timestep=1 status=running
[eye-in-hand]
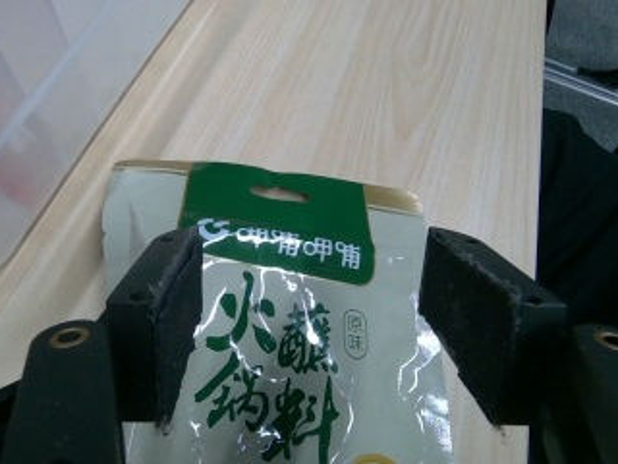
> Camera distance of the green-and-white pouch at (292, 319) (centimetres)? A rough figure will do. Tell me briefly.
Approximately 14 cm.
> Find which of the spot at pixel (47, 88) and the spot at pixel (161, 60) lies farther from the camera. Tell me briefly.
That's the spot at pixel (161, 60).
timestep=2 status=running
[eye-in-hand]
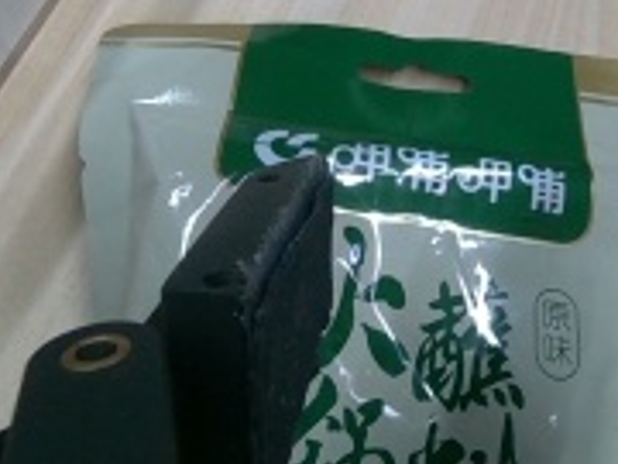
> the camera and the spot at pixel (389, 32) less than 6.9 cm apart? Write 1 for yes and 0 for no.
0
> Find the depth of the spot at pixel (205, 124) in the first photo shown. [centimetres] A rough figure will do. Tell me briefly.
18 cm from the camera.
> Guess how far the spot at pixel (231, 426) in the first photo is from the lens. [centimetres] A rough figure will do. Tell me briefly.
It's 12 cm away.
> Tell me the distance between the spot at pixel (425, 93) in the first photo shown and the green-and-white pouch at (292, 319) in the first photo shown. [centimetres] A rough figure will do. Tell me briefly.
I get 14 cm.
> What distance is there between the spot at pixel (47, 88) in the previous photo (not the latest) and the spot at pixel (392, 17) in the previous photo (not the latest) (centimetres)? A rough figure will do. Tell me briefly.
Just about 19 cm.
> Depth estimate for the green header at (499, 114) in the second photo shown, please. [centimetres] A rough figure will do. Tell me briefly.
Close to 15 cm.
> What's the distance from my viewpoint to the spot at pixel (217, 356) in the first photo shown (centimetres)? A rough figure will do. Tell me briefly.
It's about 13 cm away.
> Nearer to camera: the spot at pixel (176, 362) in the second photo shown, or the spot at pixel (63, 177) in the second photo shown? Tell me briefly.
The spot at pixel (176, 362) in the second photo shown, by the look of it.
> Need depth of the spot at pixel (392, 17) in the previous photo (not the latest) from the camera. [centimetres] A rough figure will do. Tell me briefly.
The depth is 24 cm.
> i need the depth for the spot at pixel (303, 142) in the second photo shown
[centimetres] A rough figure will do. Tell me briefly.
The spot at pixel (303, 142) in the second photo shown sits about 14 cm away.
